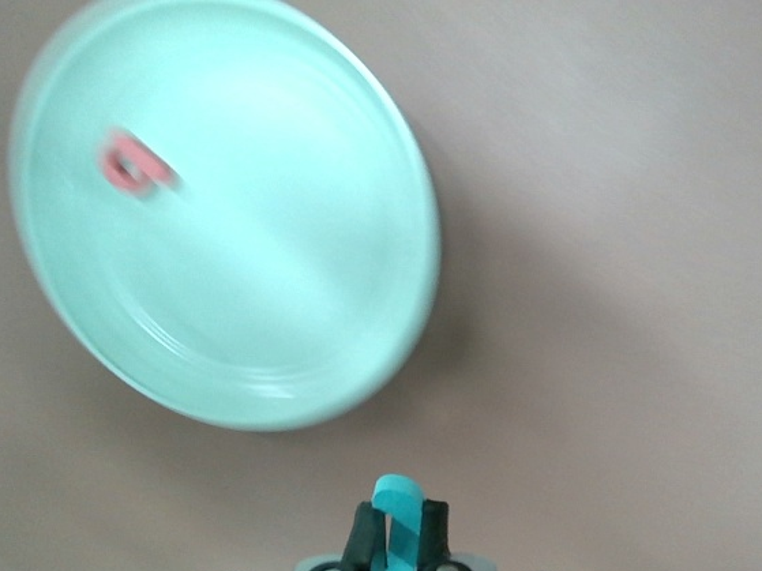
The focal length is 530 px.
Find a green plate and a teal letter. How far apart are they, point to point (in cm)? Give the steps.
Green plate: at (267, 273), depth ≈ 26.8 cm
Teal letter: at (398, 559), depth ≈ 15.5 cm
Offset across the image ≈ 12.2 cm
Depth offset = 26.8 - 15.5 = 11.3 cm
Distance = √(offset across the image² + depth offset²) = √(12.2² + 11.3²) = 16.6 cm
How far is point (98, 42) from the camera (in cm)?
22.5
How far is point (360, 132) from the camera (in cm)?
24.0
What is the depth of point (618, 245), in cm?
25.0
